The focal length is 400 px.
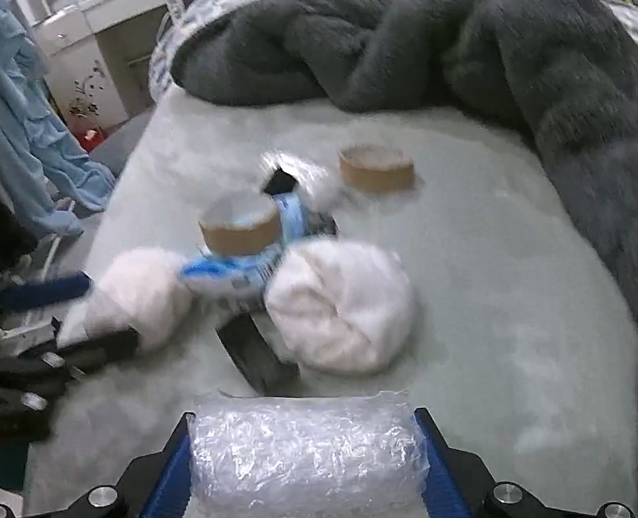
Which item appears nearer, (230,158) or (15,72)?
(230,158)

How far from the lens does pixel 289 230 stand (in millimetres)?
230

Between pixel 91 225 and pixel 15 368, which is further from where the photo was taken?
pixel 91 225

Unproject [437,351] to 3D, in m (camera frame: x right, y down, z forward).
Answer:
(0.061, 0.046, 0.194)

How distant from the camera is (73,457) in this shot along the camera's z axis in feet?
0.58

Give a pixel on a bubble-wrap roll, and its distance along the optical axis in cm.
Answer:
(306, 459), 9.0 cm

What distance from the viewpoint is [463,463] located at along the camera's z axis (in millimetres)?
81

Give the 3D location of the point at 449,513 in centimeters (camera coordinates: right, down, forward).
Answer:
(2.9, 5.4, 7.0)

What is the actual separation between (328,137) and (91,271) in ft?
0.81

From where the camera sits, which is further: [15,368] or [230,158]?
[230,158]

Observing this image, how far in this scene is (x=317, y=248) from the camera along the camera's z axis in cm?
19.1

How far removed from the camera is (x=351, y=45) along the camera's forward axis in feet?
1.26

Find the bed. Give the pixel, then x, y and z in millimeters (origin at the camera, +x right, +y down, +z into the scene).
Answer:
[502, 296], at (105, 19, 212)

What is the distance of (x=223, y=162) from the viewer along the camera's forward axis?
0.36 meters

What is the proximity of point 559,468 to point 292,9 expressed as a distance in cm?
44.5

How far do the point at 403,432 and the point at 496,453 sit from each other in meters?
0.09

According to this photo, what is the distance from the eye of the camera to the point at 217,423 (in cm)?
9.8

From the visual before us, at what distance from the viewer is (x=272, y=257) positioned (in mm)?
213

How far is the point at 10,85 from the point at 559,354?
49.90 inches
